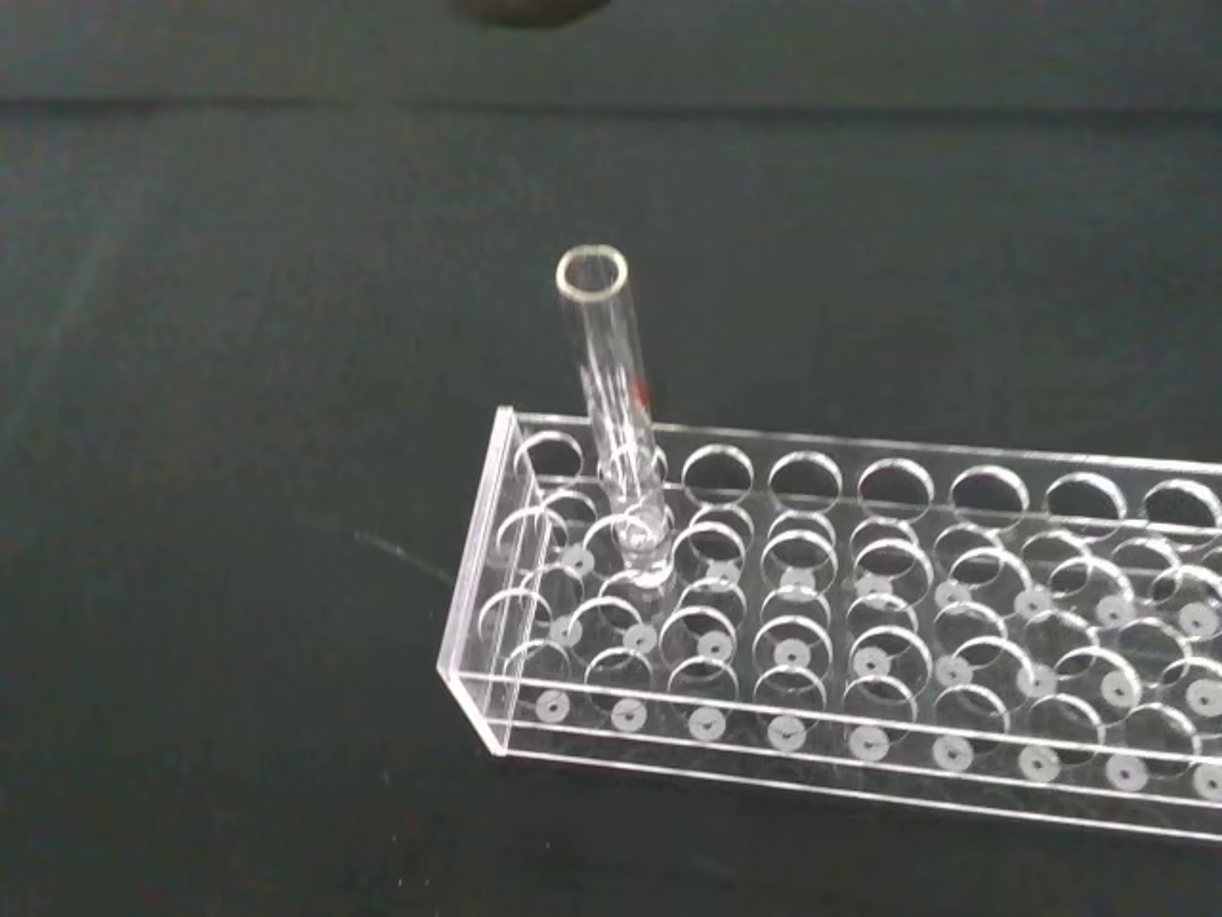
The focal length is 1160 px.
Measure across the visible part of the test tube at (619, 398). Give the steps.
True size: about 1.6 cm
Endpoints: (586, 404), (648, 393)
Size in pixels = sqrt((648 - 586)^2 + (404 - 393)^2) = 63 px
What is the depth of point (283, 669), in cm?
38.3
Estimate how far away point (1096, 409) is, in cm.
40.2
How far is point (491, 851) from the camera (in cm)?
34.6
